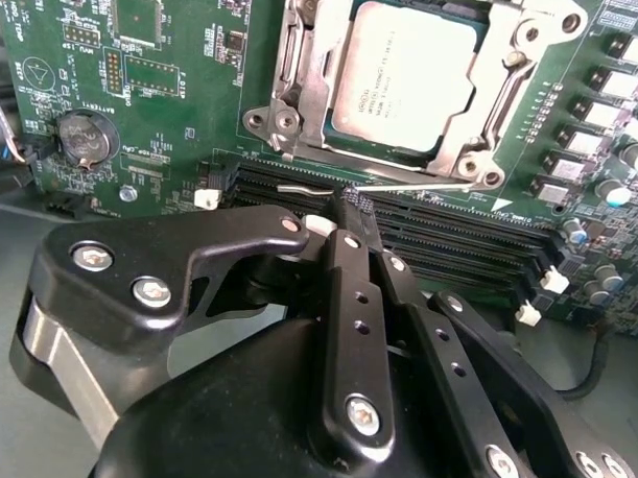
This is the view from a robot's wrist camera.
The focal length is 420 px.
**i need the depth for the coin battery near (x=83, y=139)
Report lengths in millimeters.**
163 mm.

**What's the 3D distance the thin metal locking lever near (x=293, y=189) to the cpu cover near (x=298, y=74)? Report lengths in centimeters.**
4.5 cm.

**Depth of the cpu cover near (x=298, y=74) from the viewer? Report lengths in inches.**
5.5 in.

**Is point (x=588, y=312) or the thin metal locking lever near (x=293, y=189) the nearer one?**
The thin metal locking lever near (x=293, y=189).

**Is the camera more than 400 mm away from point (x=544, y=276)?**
No.

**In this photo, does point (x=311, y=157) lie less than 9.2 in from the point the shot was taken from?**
Yes.

